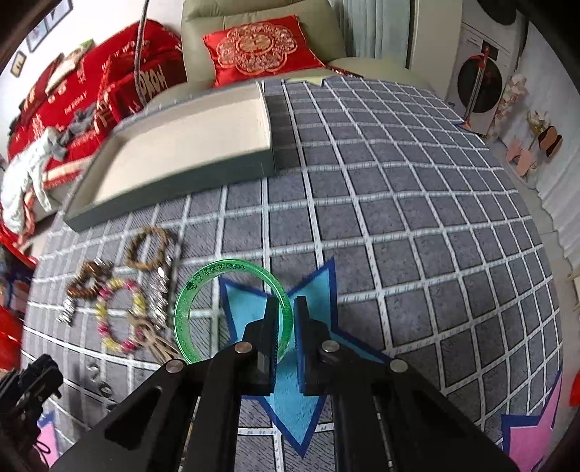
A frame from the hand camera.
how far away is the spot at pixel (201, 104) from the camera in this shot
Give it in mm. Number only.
293
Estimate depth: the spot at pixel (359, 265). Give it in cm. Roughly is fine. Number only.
16
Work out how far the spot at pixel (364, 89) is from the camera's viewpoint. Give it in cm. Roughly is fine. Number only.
31
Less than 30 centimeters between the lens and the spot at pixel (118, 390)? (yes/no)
yes
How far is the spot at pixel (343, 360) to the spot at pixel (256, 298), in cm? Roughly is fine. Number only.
10
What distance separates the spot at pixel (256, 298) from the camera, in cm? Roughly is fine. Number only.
15
